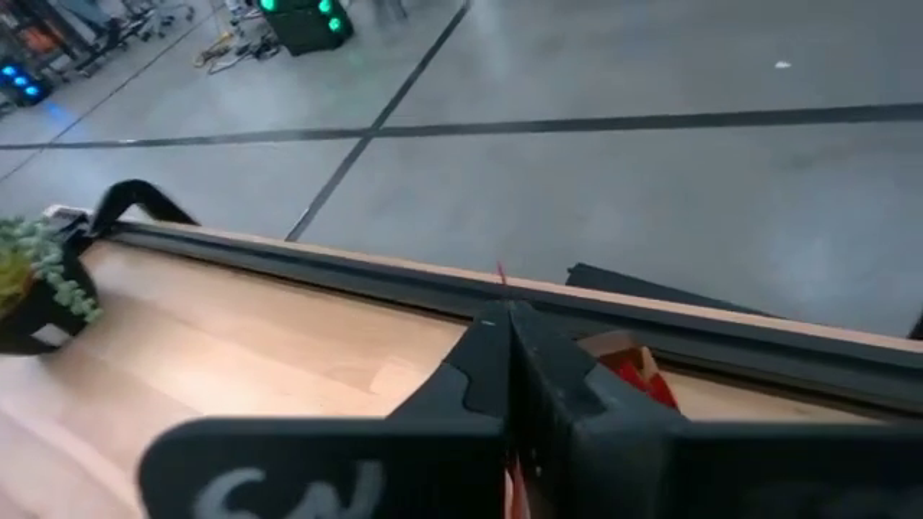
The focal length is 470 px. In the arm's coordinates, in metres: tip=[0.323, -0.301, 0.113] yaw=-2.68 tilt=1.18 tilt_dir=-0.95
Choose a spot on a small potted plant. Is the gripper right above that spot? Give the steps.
Small potted plant: at (49, 303)
Going straight down, the gripper lands at: (593, 502)
Error right in the image ≈ -0.385 m
Error up in the image ≈ 0.173 m
Image right, in the arm's axes = (cos(yaw), sin(yaw)) = (cos(-2.68), sin(-2.68)) = (-0.895, -0.445)
Image up, in the arm's axes = (-sin(yaw), cos(yaw)) = (0.445, -0.895)
Move = error right × image right + error up × image up = -0.385 × (-0.895, -0.445) + 0.173 × (0.445, -0.895) = (0.422, 0.016) m
New position = tip + move = (0.323, -0.301) + (0.422, 0.016) = (0.745, -0.285) m
Distance to move = √(0.422² + 0.016²) = 0.422 m
Lined up (within 0.02 m)? 0.422 ≥ 0.02, so no
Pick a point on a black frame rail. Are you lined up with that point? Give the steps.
Black frame rail: at (857, 375)
Going straight down, the gripper lands at: (593, 502)
Error right in the image ≈ 0.102 m
Error up in the image ≈ 0.025 m
Image right, in the arm's axes = (cos(yaw), sin(yaw)) = (cos(-2.68), sin(-2.68)) = (-0.895, -0.445)
Image up, in the arm's axes = (-sin(yaw), cos(yaw)) = (0.445, -0.895)
Move = error right × image right + error up × image up = 0.102 × (-0.895, -0.445) + 0.025 × (0.445, -0.895) = (-0.080, -0.068) m
New position = tip + move = (0.323, -0.301) + (-0.080, -0.068) = (0.243, -0.369) m
Distance to move = √((-0.080)² + (-0.068)²) = 0.105 m
Lined up (within 0.02 m)? 0.105 ≥ 0.02, so no
